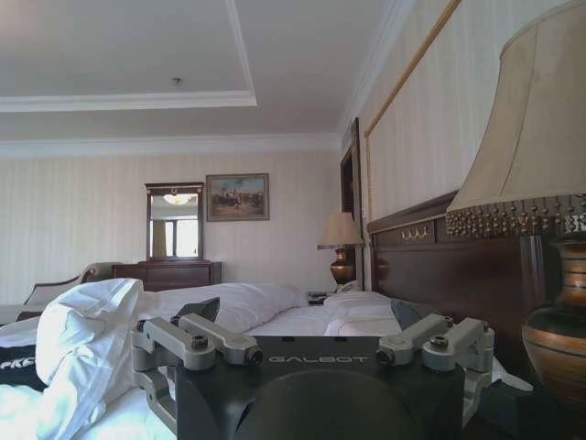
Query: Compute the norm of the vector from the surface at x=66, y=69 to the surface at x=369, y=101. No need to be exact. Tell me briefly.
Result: roughly 2.5 meters
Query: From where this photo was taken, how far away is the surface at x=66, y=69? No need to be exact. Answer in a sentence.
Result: It's roughly 3.0 meters from the lens.
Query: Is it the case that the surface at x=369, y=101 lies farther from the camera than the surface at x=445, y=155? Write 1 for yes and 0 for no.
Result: 1
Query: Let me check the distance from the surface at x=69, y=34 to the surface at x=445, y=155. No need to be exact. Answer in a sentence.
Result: I get 2.6 meters.
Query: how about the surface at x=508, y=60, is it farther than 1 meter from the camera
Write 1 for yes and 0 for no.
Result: 0
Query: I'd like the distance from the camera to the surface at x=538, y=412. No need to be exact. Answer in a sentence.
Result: It's 0.7 meters away.
